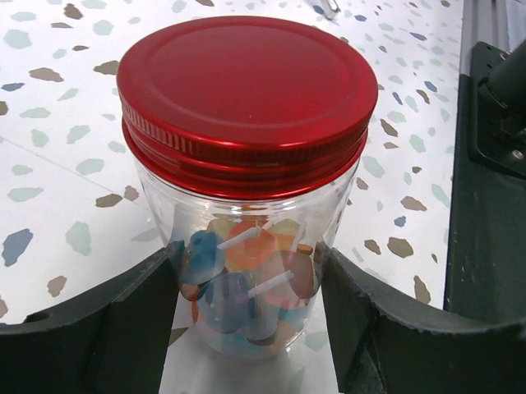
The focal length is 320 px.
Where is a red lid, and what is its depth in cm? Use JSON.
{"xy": [245, 107], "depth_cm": 6.7}
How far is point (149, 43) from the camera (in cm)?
8.1
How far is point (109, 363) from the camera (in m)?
0.078
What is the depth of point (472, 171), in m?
0.269
